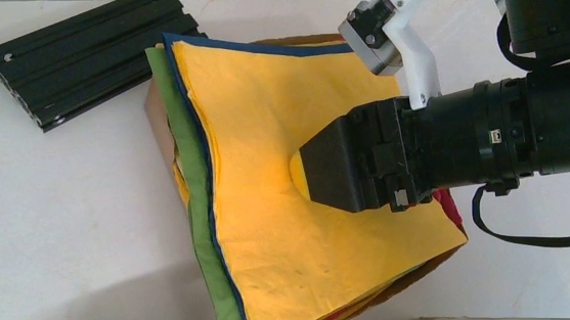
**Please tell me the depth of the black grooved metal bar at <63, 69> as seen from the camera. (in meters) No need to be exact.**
About 0.28 meters from the camera.

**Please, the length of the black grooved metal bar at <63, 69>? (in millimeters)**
around 148 millimeters

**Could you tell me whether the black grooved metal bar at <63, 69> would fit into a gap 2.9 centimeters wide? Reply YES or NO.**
NO.

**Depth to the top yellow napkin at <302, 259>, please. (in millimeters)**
Depth: 273 millimeters.

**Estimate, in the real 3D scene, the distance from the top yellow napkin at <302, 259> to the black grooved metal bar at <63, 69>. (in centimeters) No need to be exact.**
21 centimeters

